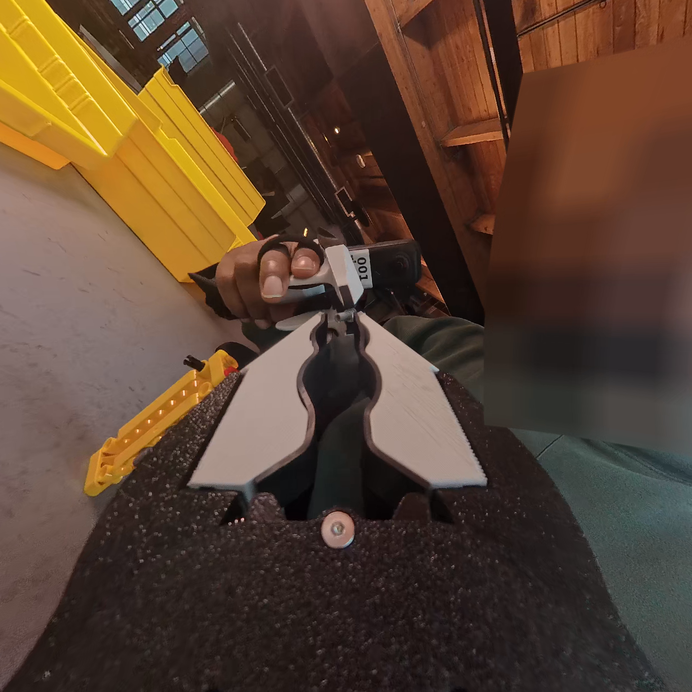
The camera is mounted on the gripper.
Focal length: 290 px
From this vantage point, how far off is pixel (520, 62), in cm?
227.4 centimetres
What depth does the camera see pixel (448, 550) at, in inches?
1.9 inches
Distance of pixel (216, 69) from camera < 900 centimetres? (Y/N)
Y
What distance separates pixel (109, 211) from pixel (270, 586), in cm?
45.9 centimetres
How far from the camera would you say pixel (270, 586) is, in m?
0.045 metres
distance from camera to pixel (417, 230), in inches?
174.5 inches
